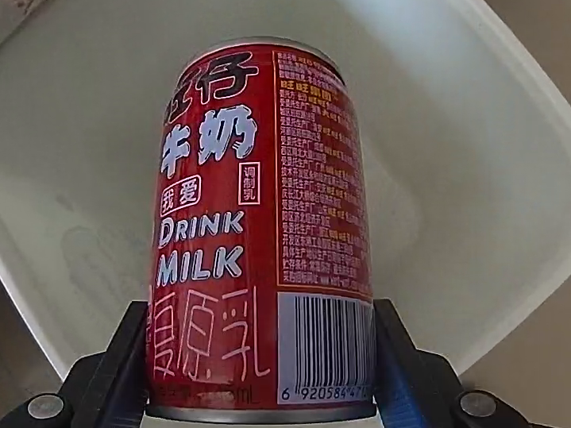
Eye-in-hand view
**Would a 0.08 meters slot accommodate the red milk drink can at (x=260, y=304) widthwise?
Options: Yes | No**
Yes

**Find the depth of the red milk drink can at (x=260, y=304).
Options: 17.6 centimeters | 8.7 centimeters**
8.7 centimeters

